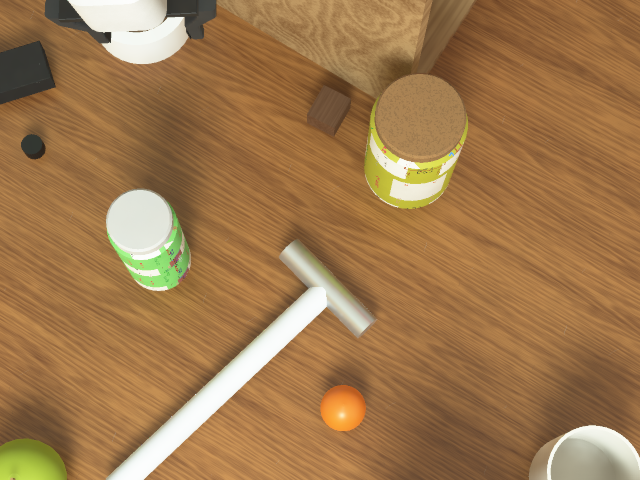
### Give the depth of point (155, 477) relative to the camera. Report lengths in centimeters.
113.4

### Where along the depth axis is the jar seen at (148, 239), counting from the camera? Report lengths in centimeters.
103.4

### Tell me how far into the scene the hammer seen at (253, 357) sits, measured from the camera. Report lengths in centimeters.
113.8

